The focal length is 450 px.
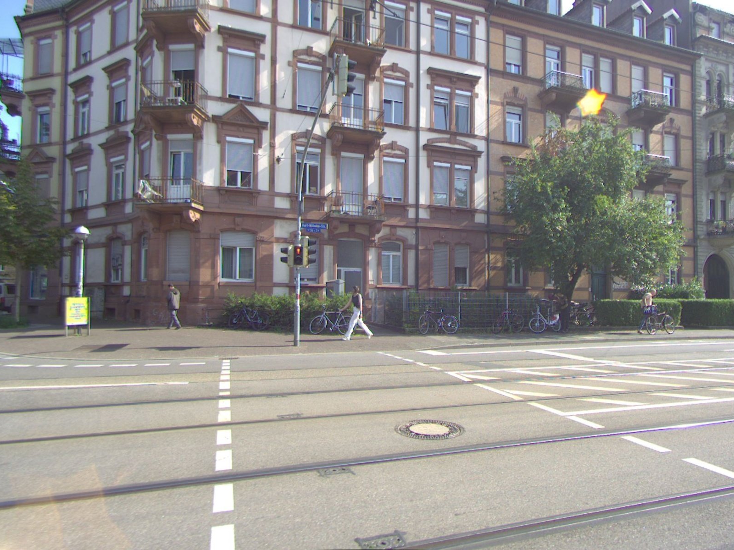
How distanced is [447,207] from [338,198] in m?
5.74

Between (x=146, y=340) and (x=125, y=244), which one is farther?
(x=125, y=244)

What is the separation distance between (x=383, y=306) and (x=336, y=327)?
2.95m

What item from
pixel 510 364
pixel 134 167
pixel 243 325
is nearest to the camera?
pixel 510 364

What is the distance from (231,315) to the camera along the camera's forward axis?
1755 cm

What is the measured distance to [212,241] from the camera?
18446mm

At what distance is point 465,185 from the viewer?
22.6 m

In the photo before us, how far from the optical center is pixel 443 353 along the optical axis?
10.7 m

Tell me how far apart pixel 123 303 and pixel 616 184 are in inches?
871

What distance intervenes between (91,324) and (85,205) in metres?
8.83

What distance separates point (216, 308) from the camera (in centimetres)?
1828

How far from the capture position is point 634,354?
1067 centimetres

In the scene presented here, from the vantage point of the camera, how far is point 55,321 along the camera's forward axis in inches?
729

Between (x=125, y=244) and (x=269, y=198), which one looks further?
(x=125, y=244)

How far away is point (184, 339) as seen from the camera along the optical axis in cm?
1332

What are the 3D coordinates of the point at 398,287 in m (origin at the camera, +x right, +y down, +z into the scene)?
(1.21, 0.47, 17.41)

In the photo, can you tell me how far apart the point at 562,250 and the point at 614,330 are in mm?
3818

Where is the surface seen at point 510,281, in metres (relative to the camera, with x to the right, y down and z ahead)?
(7.53, 0.31, 23.48)

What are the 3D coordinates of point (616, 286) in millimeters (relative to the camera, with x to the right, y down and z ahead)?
(14305, 616, 25610)

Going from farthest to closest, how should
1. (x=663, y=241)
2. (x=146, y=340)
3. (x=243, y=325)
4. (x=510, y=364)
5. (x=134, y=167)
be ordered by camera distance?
(x=134, y=167) → (x=663, y=241) → (x=243, y=325) → (x=146, y=340) → (x=510, y=364)

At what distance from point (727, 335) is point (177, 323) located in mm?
20106

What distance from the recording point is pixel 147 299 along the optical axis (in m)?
18.4

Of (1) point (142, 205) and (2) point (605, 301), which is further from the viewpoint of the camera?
(2) point (605, 301)
